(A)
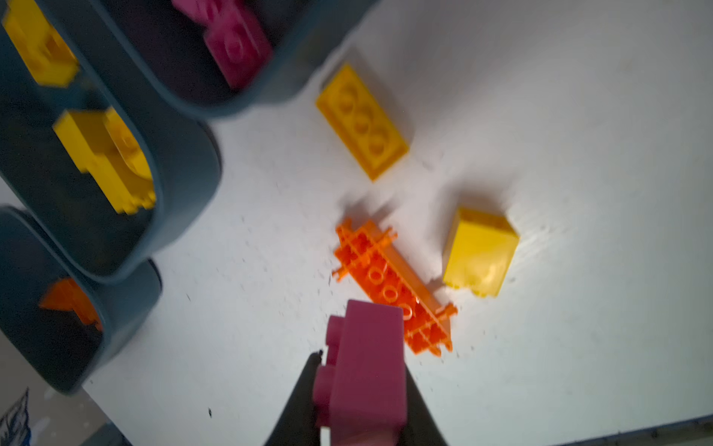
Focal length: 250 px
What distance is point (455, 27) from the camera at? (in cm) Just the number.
14.1
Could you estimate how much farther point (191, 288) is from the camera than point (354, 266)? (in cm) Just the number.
10.5
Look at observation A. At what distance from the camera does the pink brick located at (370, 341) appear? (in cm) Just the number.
7.4
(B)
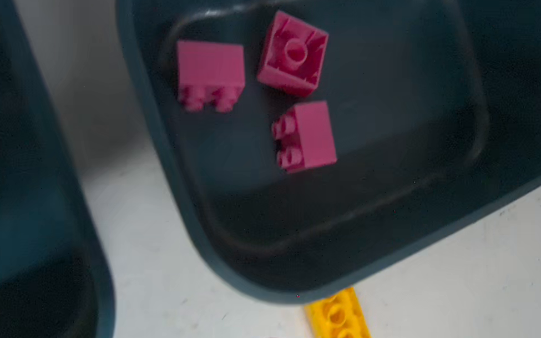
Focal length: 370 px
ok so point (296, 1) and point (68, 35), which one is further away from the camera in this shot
point (296, 1)
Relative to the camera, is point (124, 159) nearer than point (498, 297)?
Yes
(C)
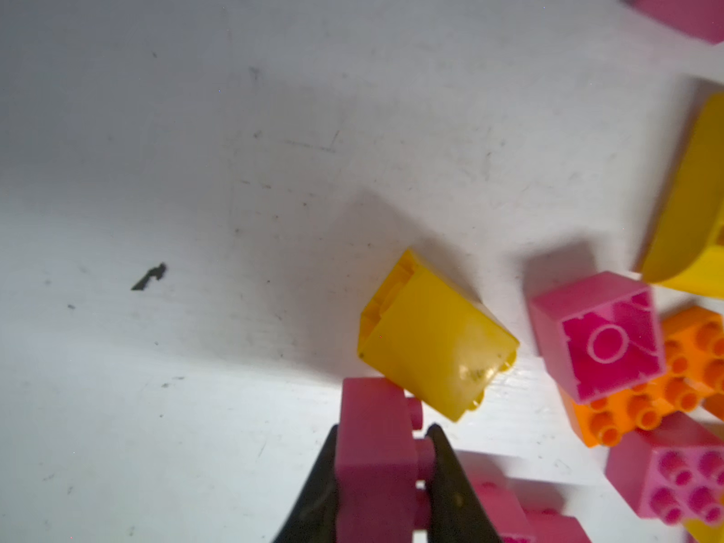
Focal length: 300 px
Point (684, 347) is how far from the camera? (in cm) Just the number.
11.0
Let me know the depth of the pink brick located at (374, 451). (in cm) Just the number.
7.5
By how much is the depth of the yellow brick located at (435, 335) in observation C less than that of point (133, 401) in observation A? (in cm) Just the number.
34.7
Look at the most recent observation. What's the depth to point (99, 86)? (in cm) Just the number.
10.6
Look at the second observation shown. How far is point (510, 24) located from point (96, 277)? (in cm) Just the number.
27.6
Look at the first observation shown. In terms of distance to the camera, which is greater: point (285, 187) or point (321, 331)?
point (321, 331)
